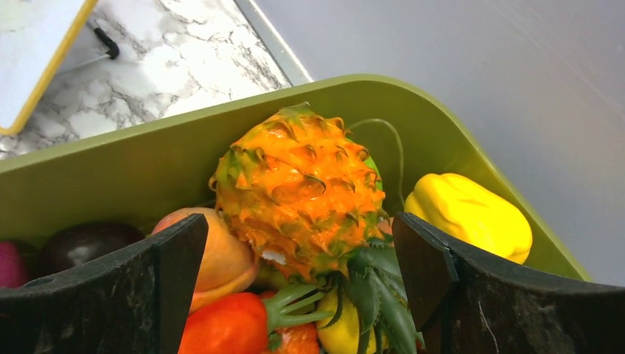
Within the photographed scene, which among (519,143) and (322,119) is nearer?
(322,119)

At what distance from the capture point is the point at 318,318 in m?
0.22

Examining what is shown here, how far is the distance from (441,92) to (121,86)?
14.40 inches

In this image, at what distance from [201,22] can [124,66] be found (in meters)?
0.14

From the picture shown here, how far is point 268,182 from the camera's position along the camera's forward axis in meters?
0.16

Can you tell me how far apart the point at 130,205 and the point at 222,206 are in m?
0.08

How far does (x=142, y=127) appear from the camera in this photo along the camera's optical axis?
0.592 feet

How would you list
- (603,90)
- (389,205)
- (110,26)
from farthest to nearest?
(110,26), (389,205), (603,90)

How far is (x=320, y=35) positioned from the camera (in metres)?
0.43

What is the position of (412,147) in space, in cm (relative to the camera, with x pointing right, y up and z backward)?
(8.9, 2.9, -29.1)

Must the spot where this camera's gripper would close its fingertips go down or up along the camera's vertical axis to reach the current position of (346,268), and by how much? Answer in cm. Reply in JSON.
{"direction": "down", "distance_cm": 3.5}

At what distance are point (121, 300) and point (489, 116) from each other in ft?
0.94

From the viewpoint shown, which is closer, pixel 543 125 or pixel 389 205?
pixel 543 125

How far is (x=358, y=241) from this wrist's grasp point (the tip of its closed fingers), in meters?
0.05

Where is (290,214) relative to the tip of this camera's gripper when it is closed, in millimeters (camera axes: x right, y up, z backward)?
(-6, 0, -16)

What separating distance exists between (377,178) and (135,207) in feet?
0.56

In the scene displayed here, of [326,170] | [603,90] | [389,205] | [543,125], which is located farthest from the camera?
[389,205]

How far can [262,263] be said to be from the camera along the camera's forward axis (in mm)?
228

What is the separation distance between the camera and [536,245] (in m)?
0.23

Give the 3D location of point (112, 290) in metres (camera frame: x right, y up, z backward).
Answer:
(-0.050, -0.027, -0.077)

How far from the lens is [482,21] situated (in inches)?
9.74

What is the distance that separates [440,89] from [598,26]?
4.77 inches

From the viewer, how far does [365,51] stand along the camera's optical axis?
36.4 cm

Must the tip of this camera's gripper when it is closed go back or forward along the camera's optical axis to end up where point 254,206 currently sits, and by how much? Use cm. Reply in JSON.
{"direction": "forward", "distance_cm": 2.3}

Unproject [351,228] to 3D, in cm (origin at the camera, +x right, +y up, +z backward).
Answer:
(2.0, -2.8, -17.8)

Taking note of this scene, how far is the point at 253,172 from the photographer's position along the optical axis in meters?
0.17

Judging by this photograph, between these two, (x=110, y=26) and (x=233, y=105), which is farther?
(x=110, y=26)
